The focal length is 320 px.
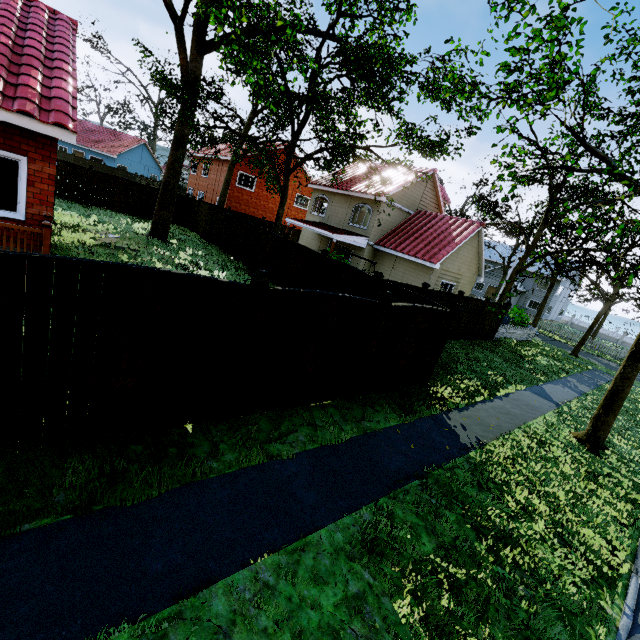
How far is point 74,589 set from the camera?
2803 mm

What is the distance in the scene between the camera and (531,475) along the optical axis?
22.2 ft

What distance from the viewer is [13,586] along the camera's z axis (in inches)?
106

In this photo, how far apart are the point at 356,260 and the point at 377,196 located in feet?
14.8

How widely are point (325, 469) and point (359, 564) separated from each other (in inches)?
57.0

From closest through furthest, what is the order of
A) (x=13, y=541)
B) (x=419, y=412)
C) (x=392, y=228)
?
1. (x=13, y=541)
2. (x=419, y=412)
3. (x=392, y=228)

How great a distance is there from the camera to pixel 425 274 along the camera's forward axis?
66.5 ft

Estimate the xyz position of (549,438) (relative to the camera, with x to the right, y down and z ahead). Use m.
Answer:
(6.42, 3.32, 8.95)

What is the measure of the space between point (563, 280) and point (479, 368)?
137 feet

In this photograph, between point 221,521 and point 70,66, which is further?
point 70,66

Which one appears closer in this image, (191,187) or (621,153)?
(621,153)

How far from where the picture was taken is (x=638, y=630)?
169 inches

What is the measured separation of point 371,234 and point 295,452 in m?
19.4

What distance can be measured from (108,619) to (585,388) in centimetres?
1991

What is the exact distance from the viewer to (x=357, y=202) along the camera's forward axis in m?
23.5

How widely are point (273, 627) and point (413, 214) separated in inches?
971

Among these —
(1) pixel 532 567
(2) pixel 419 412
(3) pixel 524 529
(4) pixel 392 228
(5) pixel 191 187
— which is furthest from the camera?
(5) pixel 191 187

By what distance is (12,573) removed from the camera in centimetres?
278

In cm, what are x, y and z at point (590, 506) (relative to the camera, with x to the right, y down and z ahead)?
(544, 375, 643)

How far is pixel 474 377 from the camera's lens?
38.1 ft

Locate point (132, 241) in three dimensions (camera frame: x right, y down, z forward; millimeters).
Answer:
(-8716, -3649, 14875)

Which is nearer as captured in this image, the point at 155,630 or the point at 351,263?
the point at 155,630

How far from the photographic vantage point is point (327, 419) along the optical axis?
6273mm
